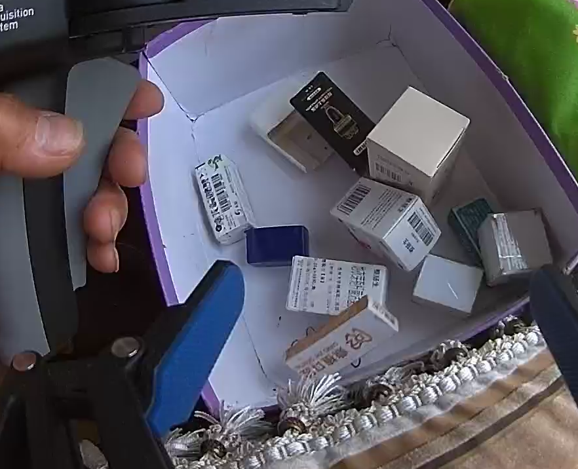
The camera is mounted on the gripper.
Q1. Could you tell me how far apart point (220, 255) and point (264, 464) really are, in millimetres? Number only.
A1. 223

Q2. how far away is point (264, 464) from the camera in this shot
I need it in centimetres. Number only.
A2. 13

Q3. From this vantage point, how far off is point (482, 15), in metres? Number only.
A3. 0.24

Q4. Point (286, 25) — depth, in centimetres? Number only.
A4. 34

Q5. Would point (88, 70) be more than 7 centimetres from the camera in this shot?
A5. Yes

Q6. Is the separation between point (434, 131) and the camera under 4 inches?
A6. No

